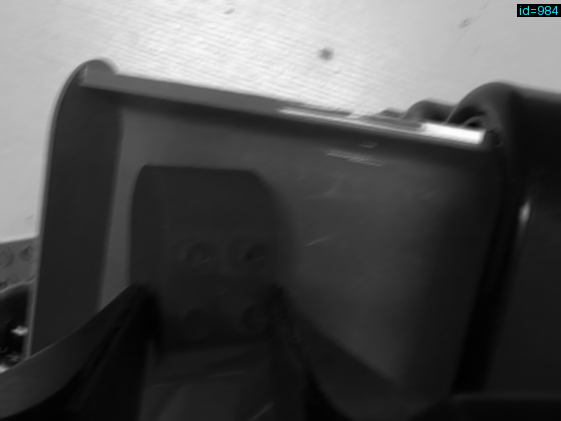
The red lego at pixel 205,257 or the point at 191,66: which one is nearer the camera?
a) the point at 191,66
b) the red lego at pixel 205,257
b
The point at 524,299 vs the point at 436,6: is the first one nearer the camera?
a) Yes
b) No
a
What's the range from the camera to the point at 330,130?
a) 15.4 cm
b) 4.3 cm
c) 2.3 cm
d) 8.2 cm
a
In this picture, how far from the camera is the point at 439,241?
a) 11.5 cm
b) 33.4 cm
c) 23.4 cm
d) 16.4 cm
d
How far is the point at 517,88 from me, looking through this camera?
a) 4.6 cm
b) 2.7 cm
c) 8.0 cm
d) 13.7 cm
d
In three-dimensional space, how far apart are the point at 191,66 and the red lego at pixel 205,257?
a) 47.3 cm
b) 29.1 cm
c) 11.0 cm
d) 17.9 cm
d
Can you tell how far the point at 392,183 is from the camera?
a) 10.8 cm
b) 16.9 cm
b
